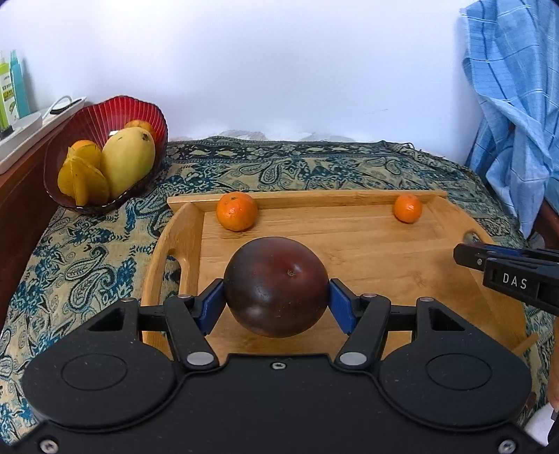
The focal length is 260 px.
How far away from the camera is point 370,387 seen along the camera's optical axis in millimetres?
49

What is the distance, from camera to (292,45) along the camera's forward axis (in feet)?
1.425

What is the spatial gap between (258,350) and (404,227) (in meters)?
0.220

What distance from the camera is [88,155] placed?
0.810 feet

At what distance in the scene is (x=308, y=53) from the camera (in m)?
0.447

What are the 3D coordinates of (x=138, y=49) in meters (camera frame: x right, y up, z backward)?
(-0.286, 0.351, -0.393)

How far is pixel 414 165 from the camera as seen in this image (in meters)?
0.452

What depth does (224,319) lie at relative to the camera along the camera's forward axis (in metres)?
0.199

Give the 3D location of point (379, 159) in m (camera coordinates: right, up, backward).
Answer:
(0.190, 0.114, -0.453)

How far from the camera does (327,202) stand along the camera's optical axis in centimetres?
30.6

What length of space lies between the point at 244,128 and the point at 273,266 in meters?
0.471

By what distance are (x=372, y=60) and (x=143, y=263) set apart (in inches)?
22.00

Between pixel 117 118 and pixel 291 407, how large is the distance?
48.5 cm

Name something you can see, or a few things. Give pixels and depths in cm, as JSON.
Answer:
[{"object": "patterned cloth", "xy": [279, 163], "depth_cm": 39.5}, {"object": "starfruit", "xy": [81, 180], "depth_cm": 24.6}, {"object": "mango", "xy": [128, 161], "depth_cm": 28.6}, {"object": "red bowl", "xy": [104, 118], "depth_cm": 36.4}, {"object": "dark purple round fruit", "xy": [275, 286], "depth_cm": 12.5}, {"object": "wooden tray", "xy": [349, 244], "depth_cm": 26.6}]

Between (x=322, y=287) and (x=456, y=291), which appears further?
(x=456, y=291)

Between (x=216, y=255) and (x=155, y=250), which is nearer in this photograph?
(x=155, y=250)

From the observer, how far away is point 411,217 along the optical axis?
282mm

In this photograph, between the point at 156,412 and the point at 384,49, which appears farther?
the point at 384,49
